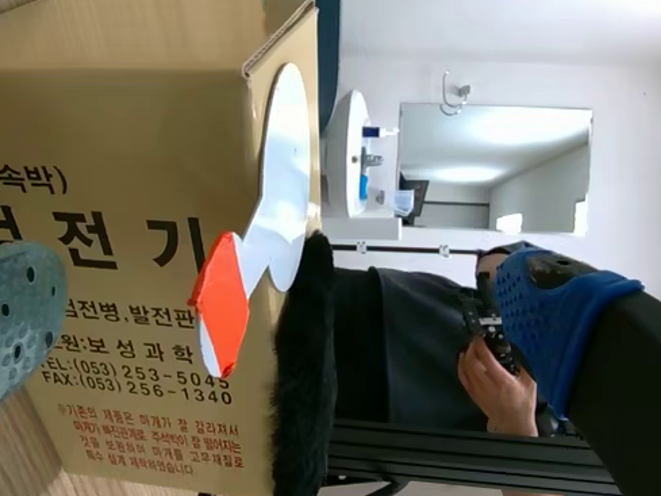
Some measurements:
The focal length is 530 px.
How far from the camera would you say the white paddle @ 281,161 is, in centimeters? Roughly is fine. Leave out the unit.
15
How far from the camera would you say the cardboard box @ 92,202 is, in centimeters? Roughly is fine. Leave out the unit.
14
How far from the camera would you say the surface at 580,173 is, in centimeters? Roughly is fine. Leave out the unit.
253
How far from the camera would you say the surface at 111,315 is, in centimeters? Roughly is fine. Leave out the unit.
17
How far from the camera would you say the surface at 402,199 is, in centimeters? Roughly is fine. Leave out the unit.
262
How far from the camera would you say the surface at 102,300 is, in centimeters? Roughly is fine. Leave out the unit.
16
